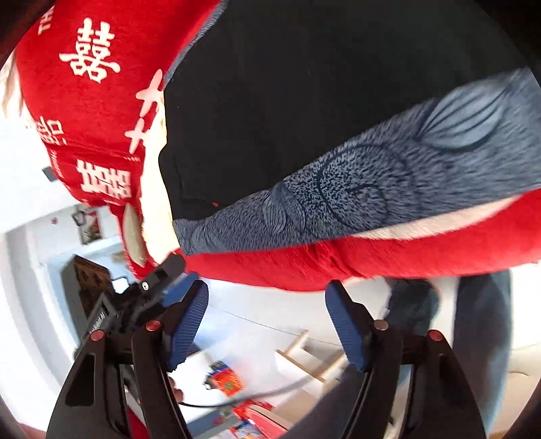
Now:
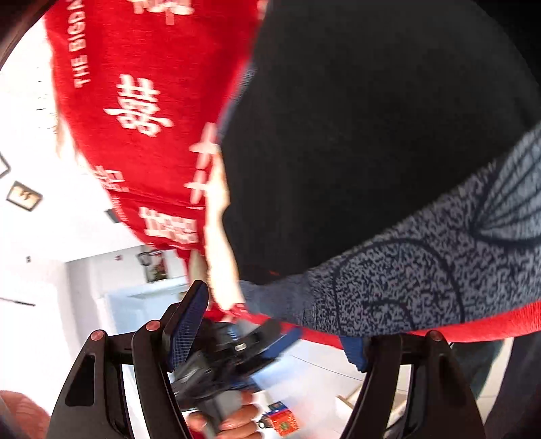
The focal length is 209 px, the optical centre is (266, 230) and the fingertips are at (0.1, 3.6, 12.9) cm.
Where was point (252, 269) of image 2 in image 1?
[192, 204]
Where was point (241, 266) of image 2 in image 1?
[178, 202]
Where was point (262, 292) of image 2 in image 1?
[203, 225]
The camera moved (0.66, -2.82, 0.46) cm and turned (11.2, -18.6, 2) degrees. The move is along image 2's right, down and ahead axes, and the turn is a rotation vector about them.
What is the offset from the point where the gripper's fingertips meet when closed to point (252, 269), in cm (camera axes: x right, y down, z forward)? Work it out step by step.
Same point in image 1: (192, 204)
Lens distortion: too large to triangulate
Depth ~ 22.7 cm
Right of the camera ~ -1.5 cm
Down from the camera ~ 4.4 cm
From the fingertips = (right, down, depth) - fingertips = (-1.5, 4.4, 22.7) - (0.1, 3.6, 12.9) = (-1.6, 0.8, 9.8) cm
Is that point where the fingertips would close? no
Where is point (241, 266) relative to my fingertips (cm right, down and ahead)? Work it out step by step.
Same point in image 1: (178, 202)
Lens distortion: too large to triangulate
Depth ~ 26.2 cm
Right of the camera = (x - centre x) * depth / focal length = (241 - 266) * 26.2 / 209 = -3.1 cm
Down from the camera = (y - centre y) * depth / focal length = (266 - 230) * 26.2 / 209 = 4.5 cm
From the fingertips = (right, down, depth) - fingertips = (-3.1, 4.5, 26.2) - (0.1, 3.6, 12.9) = (-3.2, 0.9, 13.3) cm
Is that point where the fingertips would close? no
